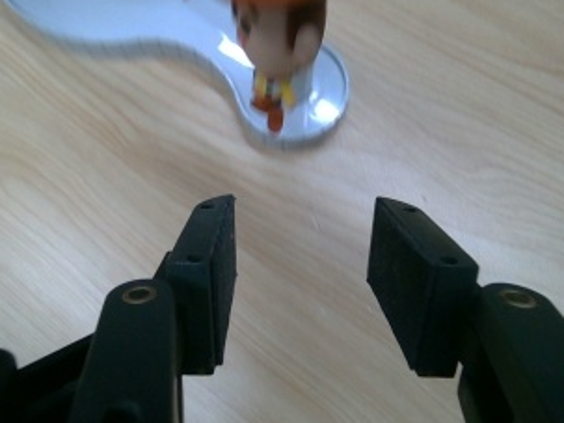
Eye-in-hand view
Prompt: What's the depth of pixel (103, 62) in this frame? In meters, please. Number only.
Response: 0.223

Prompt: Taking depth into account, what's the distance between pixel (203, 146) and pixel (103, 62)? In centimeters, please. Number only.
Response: 7.7

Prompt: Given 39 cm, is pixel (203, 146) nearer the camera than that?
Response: Yes

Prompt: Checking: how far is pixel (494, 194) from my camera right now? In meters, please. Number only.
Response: 0.210

